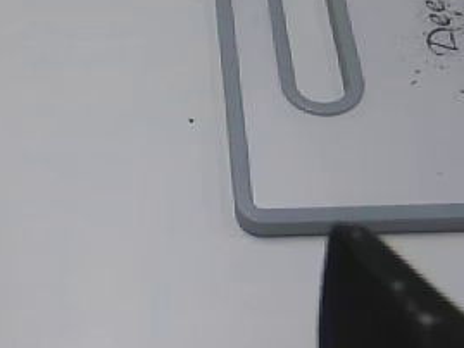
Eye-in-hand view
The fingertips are 22.5 centimetres off the work surface.
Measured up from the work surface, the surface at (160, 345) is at 0.0 centimetres.
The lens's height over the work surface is 33.8 centimetres.
